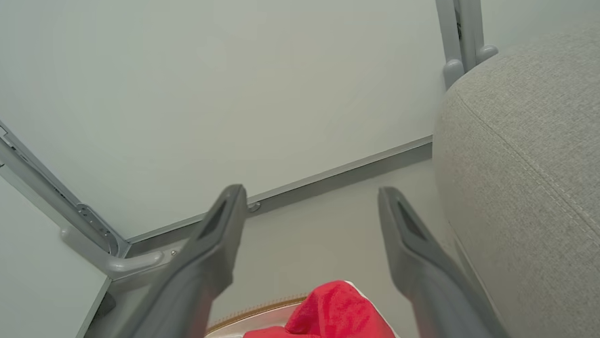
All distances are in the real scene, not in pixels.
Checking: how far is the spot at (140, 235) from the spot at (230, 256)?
Roughly 40.5 in
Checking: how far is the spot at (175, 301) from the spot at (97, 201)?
Roughly 39.8 in
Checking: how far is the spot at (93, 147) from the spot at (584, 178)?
Roughly 36.9 in
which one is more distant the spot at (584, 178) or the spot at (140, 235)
The spot at (140, 235)
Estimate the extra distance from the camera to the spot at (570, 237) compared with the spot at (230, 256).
Roughly 5.5 in
